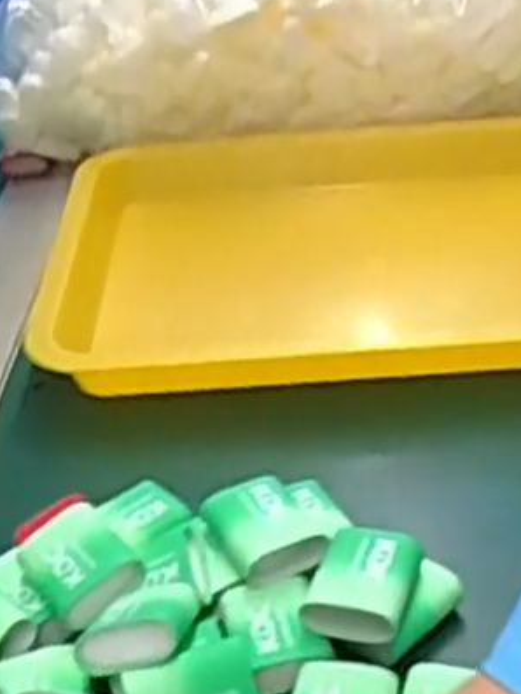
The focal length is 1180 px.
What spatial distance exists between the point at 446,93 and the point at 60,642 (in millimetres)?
480

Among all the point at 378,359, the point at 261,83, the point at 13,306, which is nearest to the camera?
the point at 378,359

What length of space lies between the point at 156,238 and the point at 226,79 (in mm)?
111

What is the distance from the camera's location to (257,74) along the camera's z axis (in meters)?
0.758

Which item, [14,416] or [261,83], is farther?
[261,83]

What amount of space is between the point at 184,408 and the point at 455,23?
1.034ft

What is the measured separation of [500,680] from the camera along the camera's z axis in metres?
0.319

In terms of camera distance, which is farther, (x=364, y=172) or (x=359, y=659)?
(x=364, y=172)

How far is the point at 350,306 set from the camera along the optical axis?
0.793m

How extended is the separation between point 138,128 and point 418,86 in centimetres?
18.3

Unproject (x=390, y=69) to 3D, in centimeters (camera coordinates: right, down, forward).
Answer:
(8.2, -17.4, 75.8)

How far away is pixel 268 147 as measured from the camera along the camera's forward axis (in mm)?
712

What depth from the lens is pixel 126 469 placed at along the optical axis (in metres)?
0.552

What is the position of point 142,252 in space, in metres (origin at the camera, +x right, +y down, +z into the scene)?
(-0.074, -0.059, 0.751)

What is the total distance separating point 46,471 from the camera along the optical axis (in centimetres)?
55.5

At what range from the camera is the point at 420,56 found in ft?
2.458

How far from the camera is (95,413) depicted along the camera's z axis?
0.571 metres

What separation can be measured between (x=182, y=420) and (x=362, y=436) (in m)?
0.088

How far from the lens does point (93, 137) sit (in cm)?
79.3

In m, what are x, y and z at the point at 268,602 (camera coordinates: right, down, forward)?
(0.003, 0.092, 0.424)

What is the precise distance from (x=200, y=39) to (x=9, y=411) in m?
0.293

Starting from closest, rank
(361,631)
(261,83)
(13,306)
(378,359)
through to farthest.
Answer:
(361,631) → (378,359) → (13,306) → (261,83)

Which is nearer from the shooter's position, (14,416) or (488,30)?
(14,416)
